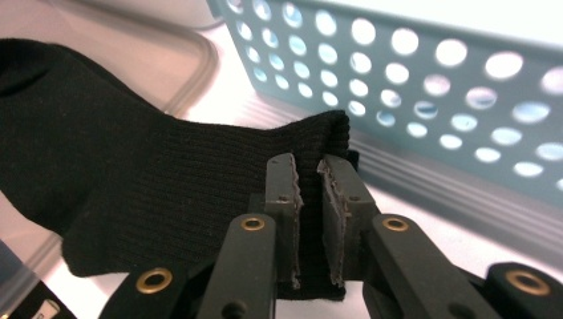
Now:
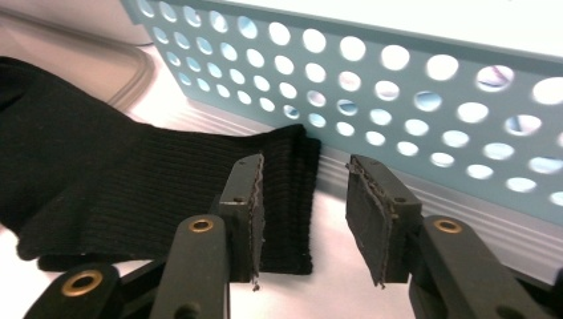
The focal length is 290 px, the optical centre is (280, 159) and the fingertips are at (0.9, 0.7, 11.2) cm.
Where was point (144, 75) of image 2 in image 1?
[209, 64]
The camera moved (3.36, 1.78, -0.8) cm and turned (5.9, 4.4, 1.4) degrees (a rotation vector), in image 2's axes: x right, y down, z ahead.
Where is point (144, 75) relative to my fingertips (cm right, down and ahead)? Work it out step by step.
Match in image 1: (209, 64)
Lens distortion: small
With the camera's turn undone = (209, 64) rotated by (-5.9, -4.4, -1.4) degrees = (185, 96)
Shift in x = 185 - 144 = 41 px
Pixels from centre = 185 - 280 = -95 px
Depth = (focal length * move right - pixels from centre * move ahead) / shift = (290 * 3.36 - (-95) * (-0.8)) / 41 = (974.4 - 76) / 41 = 898.4 / 41 = 21.9 cm
Right of the camera = (x - centre x) * depth / focal length = (144 - 280) * 21.9 / 290 = -10.3 cm
Down from the camera = (y - centre y) * depth / focal length = (75 - 159) * 21.9 / 290 = -6.3 cm
From the fingertips = (right, down, depth) - fingertips = (-10.3, -6.3, 21.9) - (0.9, 0.7, 11.2) = (-11.2, -7.0, 10.7) cm
Between the fingers? no
